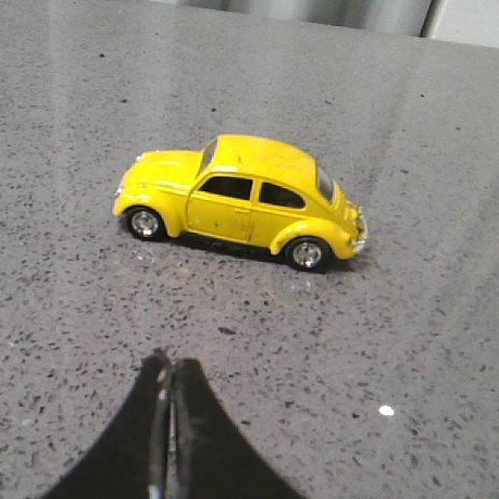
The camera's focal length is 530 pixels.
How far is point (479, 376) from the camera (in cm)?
18.5
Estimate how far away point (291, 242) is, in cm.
21.6
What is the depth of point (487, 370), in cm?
18.8
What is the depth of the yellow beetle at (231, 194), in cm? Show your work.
Real size: about 10.5 cm
Edges: (125, 174), (364, 219)
Size in pixels = sqrt((364 - 125)^2 + (219 - 174)^2) = 243 px
Distance from the camera = focal length * real size / size in pixels = 530 * 10.5 / 243 = 22.9 cm
